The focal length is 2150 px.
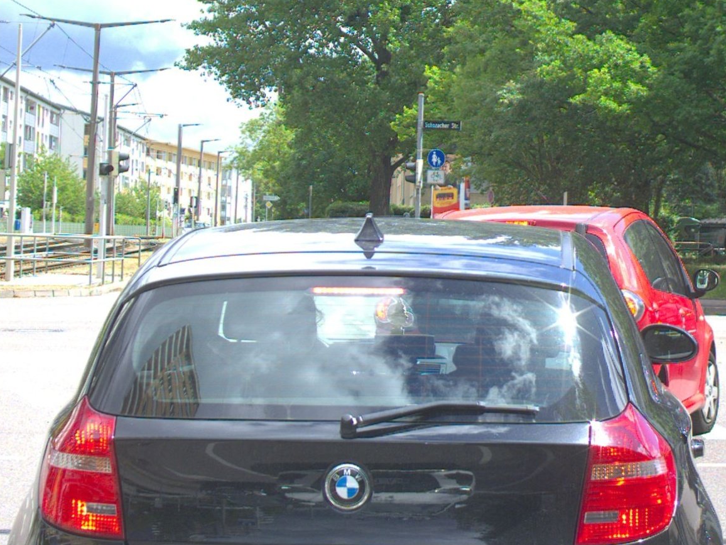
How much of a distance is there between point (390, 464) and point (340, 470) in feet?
0.48

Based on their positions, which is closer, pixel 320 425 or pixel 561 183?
pixel 320 425

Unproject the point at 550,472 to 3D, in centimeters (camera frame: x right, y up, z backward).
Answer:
(40, -42, -455)

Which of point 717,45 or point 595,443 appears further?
point 717,45

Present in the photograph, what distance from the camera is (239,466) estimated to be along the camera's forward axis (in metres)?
4.60

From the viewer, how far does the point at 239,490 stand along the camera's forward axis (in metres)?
4.56

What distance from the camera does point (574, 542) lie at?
4616mm

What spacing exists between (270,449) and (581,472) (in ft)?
2.18

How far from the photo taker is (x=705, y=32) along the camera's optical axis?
44445 mm

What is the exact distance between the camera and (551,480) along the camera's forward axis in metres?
4.56

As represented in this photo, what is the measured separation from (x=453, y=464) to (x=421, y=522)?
0.14m

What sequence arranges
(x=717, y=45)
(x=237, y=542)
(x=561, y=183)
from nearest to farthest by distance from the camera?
(x=237, y=542)
(x=717, y=45)
(x=561, y=183)

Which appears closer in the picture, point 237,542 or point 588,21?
point 237,542

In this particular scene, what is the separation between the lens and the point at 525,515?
4600 mm

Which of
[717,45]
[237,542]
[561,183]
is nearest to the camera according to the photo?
[237,542]

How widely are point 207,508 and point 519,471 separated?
66 centimetres

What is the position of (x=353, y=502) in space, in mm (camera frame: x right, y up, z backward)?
(-21, -477, -4505)

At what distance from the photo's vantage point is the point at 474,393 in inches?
201

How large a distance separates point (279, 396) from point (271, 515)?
0.64 m

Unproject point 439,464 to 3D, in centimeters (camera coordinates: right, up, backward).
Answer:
(16, -40, -448)

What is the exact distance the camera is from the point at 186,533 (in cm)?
448

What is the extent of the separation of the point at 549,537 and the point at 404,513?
0.32 meters

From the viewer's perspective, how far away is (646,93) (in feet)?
144
